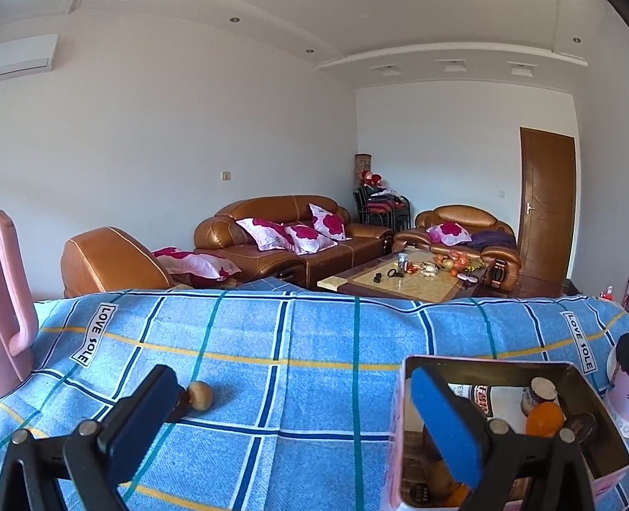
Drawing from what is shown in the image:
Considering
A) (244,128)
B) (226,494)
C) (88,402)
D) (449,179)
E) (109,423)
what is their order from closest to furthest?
(109,423), (226,494), (88,402), (244,128), (449,179)

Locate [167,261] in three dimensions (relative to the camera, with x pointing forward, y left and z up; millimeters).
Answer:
(1228, 698, -15)

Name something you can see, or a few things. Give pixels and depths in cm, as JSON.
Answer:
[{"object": "blue checked tabletop", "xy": [301, 331], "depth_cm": 28.1}]

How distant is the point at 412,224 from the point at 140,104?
376.8cm

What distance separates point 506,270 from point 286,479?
3166 mm

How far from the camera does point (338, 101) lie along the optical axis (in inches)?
153.53

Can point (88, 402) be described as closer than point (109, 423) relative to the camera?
No

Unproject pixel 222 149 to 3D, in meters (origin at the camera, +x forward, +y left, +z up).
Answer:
(2.519, 0.873, 1.056)

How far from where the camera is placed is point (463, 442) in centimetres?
6.2

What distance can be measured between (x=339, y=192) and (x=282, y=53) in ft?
7.14

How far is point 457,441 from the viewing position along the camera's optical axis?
66mm

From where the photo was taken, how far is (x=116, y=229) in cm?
106.6

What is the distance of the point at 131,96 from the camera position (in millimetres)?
1702

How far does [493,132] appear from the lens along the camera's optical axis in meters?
3.18

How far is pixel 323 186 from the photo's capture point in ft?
12.45

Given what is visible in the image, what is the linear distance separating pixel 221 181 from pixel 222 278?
1.56 meters

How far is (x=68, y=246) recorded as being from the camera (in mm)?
987

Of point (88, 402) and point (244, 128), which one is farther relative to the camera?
point (244, 128)
